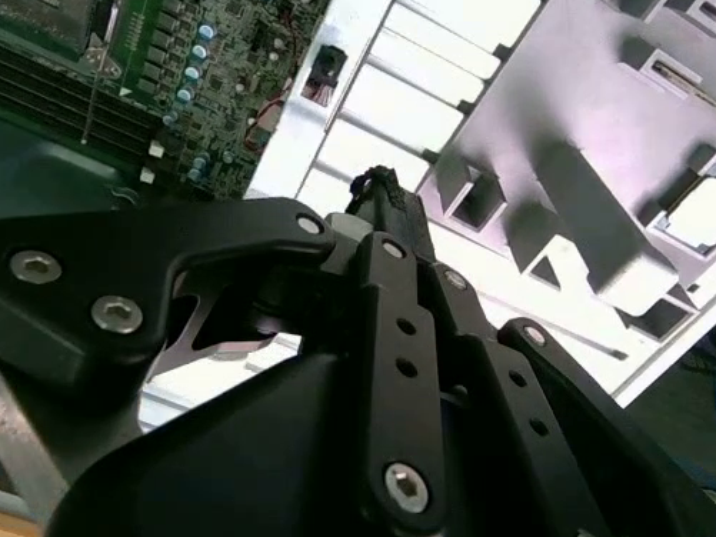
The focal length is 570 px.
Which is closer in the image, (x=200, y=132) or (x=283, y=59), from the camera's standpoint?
(x=283, y=59)

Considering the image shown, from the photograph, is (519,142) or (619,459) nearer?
(619,459)

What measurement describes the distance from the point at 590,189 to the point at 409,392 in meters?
0.28

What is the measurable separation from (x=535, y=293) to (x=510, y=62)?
184mm

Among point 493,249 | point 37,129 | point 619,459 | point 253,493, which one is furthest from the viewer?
point 493,249

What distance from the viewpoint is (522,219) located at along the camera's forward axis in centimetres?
40.0

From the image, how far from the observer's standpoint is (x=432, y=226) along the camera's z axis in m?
0.41

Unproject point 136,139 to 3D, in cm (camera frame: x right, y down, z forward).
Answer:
(-14.2, -8.3, 35.5)

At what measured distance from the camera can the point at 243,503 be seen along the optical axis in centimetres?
6.3

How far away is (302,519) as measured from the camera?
0.07 m

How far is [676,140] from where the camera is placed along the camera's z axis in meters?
0.36

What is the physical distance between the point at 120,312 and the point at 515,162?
1.110 ft

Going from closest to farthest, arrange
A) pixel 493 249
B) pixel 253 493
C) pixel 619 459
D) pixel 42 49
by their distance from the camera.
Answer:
pixel 253 493 → pixel 619 459 → pixel 42 49 → pixel 493 249

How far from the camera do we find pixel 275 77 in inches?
13.14

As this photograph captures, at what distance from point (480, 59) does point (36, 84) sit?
10.78 inches

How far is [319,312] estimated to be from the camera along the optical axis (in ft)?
0.38

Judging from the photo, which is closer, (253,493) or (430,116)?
(253,493)

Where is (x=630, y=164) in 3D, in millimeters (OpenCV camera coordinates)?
(181, -69, 375)

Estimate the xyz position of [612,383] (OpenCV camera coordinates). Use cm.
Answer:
(21.9, 9.9, 49.4)

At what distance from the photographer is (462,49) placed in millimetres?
342

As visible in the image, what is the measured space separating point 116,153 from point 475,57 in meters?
0.24

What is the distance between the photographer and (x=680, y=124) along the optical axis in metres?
0.36
